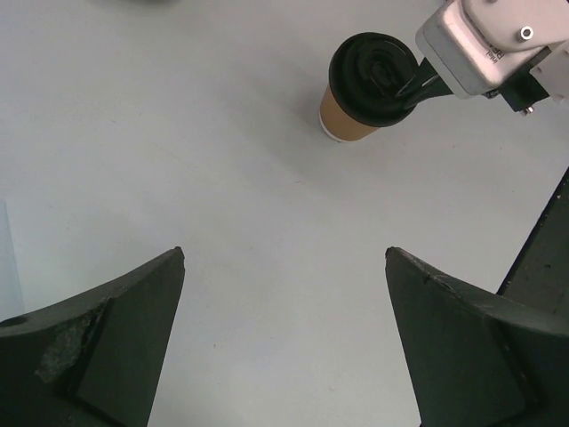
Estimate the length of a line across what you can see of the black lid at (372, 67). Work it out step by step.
Physical span ≈ 8.5 cm
Endpoints: (368, 125), (376, 33)
Span in the image = √((376 − 368)² + (125 − 33)²) = 92 px
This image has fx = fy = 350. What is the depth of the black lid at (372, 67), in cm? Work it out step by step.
Distance from the camera = focal length × physical span ÷ span in the image = 350 × 8.5 ÷ 92 = 32.3 cm
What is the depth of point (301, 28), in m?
0.427
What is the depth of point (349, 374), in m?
0.349
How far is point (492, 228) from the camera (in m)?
0.406
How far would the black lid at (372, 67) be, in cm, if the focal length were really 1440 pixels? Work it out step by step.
Distance from the camera = focal length × physical span ÷ span in the image = 1440 × 8.5 ÷ 92 = 133.0 cm
